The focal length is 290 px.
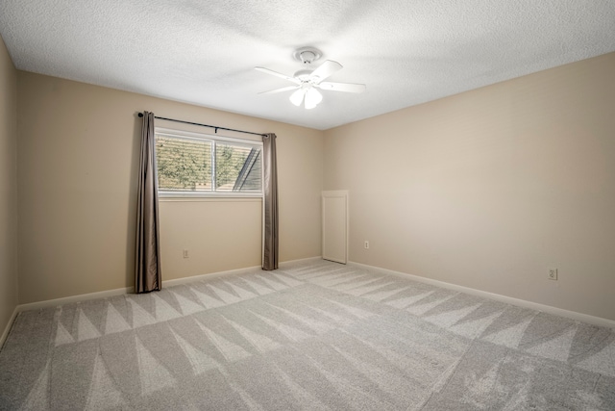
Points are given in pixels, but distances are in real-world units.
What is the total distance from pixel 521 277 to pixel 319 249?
3155 mm

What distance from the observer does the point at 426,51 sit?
100 inches

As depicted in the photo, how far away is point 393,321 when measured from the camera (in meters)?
2.68

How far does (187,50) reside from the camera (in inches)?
100

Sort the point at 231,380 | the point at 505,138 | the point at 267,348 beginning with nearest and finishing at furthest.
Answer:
1. the point at 231,380
2. the point at 267,348
3. the point at 505,138

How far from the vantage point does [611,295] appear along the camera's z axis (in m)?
2.55

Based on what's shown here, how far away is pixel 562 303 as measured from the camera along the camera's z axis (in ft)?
9.21

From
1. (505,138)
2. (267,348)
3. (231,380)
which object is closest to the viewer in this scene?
(231,380)

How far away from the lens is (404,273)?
4172 mm

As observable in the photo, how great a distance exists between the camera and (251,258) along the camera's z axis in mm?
4547

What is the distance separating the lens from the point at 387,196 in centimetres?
441

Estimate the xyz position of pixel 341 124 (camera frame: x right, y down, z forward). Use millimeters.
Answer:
(606, -1435, 5102)

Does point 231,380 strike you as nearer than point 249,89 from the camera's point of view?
Yes

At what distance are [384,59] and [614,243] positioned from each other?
2.63 meters

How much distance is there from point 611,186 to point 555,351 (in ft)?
5.15

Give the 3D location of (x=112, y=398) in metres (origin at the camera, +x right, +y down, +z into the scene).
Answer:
(-1.11, 1.10, 1.64)

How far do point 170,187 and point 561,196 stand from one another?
448 centimetres

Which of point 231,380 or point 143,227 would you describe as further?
point 143,227

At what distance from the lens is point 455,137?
361 cm

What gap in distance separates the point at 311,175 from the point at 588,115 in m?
3.68

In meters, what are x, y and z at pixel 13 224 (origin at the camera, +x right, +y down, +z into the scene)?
(-2.84, 0.19, 2.78)

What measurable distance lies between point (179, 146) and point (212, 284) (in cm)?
194

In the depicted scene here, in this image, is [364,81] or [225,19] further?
[364,81]
